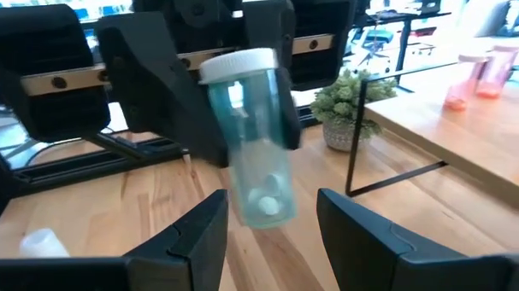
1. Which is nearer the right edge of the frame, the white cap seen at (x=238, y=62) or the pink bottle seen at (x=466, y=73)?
the pink bottle
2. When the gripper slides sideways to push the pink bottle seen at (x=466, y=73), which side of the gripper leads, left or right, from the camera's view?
right
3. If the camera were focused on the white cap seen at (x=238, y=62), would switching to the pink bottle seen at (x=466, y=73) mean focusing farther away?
yes
